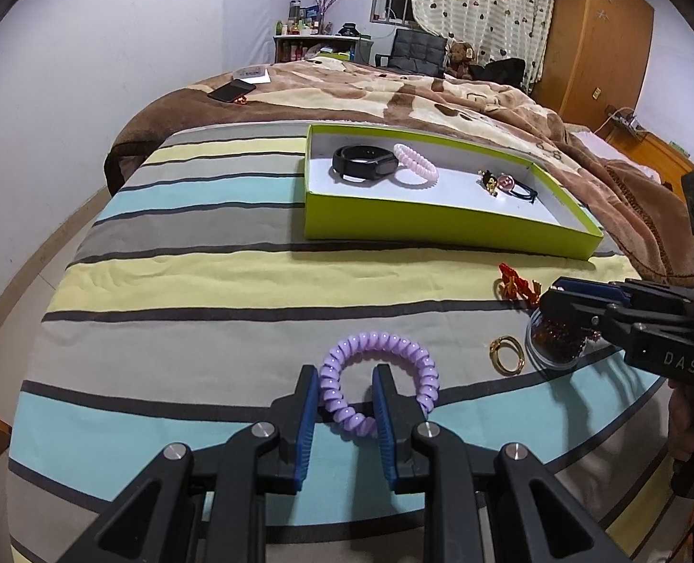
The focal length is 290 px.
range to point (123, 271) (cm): 15.1
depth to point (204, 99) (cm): 58.4
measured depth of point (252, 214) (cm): 20.0
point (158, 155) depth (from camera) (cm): 27.2
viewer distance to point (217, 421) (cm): 10.4
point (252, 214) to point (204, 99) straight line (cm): 64.5
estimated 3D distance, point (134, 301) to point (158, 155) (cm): 23.3
